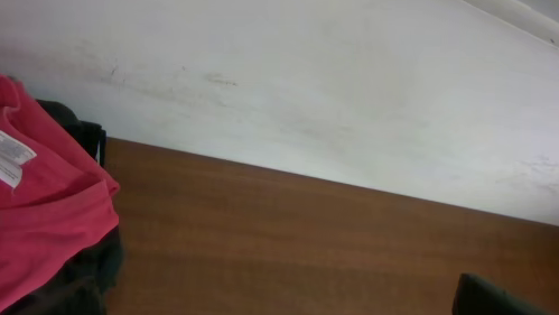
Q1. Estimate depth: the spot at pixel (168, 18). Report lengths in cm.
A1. The depth is 33.5 centimetres.

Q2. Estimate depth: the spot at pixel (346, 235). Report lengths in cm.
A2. The depth is 60.0 centimetres.

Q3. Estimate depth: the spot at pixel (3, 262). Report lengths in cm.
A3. The depth is 28.6 centimetres.

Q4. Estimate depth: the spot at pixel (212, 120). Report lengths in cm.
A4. The depth is 47.6 centimetres.

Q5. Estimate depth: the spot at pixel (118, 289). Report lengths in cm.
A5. The depth is 42.3 centimetres.

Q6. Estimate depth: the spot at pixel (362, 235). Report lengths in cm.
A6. The depth is 61.3 centimetres.

